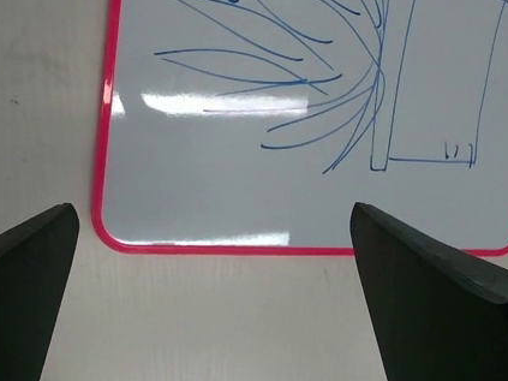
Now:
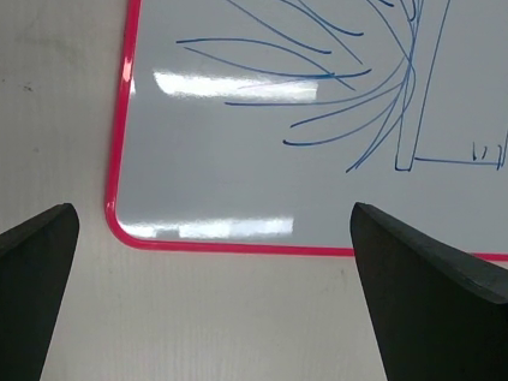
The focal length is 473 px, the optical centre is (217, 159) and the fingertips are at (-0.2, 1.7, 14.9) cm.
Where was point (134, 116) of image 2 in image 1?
[117, 125]
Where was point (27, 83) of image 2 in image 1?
[13, 96]
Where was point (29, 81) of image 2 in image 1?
[15, 94]
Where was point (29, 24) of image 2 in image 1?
[13, 41]
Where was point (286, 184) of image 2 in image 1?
[266, 187]
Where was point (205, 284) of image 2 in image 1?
[193, 287]
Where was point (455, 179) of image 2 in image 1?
[430, 178]
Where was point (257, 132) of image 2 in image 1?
[236, 138]
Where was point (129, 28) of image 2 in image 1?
[109, 42]
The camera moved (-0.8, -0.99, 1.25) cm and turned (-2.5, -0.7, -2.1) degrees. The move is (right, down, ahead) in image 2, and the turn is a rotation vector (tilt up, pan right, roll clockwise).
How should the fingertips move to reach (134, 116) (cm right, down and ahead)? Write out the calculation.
Match in image 1: (117, 125)
Lens distortion: small
Without the rotation = (117, 125) rotated by (2.5, 0.7, 2.1) degrees = (124, 101)
Disparity in y = 101 - 116 = -15 px
Pixels from centre = 101 - 159 = -58 px
Depth = (focal length * move down - pixels from centre * move ahead) / disparity = (473 * (-0.99) - (-58) * 1.25) / (-15) = (-468.27 - (-72.5)) / (-15) = -395.77 / (-15) = 26.4 cm
Right of the camera = (x - centre x) * depth / focal length = (134 - 217) * 26.4 / 473 = -4.6 cm
Down from the camera = (y - centre y) * depth / focal length = (116 - 159) * 26.4 / 473 = -2.4 cm
Offset = (right, down, depth) - fingertips = (-4.6, -2.4, 26.4) - (-0.2, 1.7, 14.9) = (-4.4, -4.1, 11.5) cm
If I closed now, would that point be between the fingertips? no
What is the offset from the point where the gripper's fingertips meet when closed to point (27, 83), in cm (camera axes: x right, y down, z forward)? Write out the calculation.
Match in image 1: (13, 96)
Lens distortion: small
Without the rotation = (13, 96) rotated by (2.5, 0.7, 2.1) degrees = (21, 68)
Disparity in y = 68 - 83 = -15 px
Pixels from centre = 68 - 159 = -91 px
Depth = (focal length * move down - pixels from centre * move ahead) / disparity = (473 * (-0.99) - (-91) * 1.25) / (-15) = (-468.27 - (-113.75)) / (-15) = -354.52 / (-15) = 23.6 cm
Right of the camera = (x - centre x) * depth / focal length = (27 - 217) * 23.6 / 473 = -9.5 cm
Down from the camera = (y - centre y) * depth / focal length = (83 - 159) * 23.6 / 473 = -3.8 cm
Offset = (right, down, depth) - fingertips = (-9.5, -3.8, 23.6) - (-0.2, 1.7, 14.9) = (-9.3, -5.5, 8.7) cm
If I closed now, would that point be between the fingertips? no
